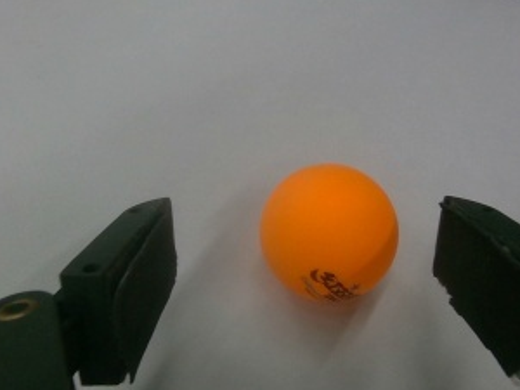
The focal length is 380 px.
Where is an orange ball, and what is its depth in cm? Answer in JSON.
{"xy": [328, 229], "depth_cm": 9.5}
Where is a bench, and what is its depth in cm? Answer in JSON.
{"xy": [73, 94], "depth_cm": 15.8}
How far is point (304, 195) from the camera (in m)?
0.099
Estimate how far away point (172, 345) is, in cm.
10.8
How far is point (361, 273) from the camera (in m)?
0.096
